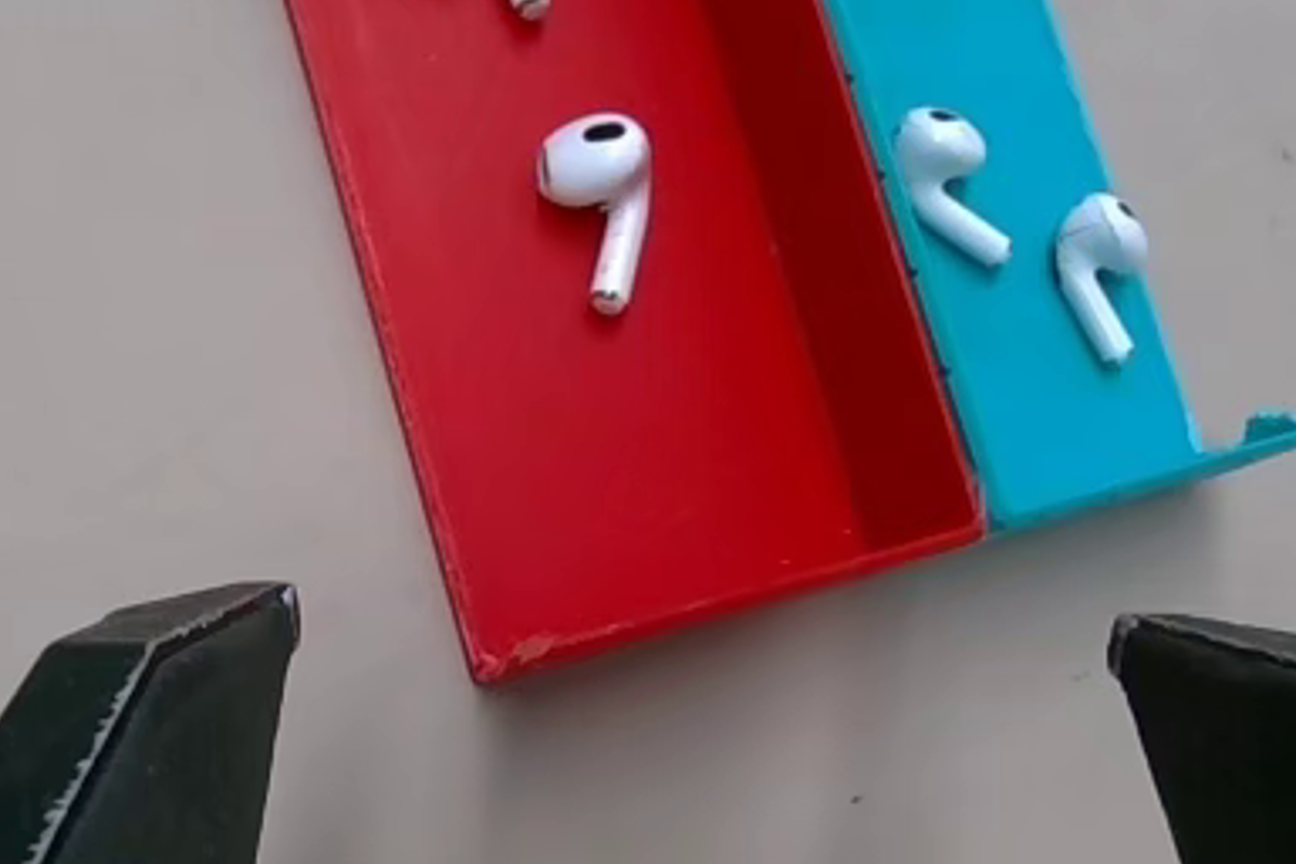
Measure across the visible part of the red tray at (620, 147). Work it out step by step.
True size: about 7.9 cm
Edge pixels: (351, 224), (841, 84)
Size in pixels = sqrt((841 - 351)^2 + (224 - 84)^2) = 510 px
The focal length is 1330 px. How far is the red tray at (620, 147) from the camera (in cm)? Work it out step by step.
Depth = focal length * true size / size in pixels = 1330 * 7.9 / 510 = 20.6 cm
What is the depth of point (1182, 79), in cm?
27.2
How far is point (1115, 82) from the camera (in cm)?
26.5
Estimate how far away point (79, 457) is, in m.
0.183
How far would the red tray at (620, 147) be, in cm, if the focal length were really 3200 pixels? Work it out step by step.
Depth = focal length * true size / size in pixels = 3200 * 7.9 / 510 = 49.6 cm
